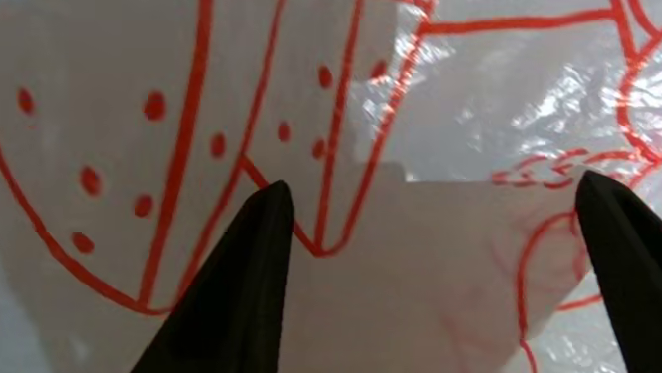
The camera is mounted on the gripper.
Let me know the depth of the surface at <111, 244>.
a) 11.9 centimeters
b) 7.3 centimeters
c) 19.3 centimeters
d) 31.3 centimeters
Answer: c) 19.3 centimeters
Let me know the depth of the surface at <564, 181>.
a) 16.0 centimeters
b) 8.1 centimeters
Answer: a) 16.0 centimeters
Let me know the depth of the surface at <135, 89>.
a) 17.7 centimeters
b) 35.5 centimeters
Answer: a) 17.7 centimeters
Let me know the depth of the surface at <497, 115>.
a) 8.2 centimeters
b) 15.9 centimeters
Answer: b) 15.9 centimeters
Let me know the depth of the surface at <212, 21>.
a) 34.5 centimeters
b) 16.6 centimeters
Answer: b) 16.6 centimeters
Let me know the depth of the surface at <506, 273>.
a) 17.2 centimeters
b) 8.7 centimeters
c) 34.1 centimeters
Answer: a) 17.2 centimeters
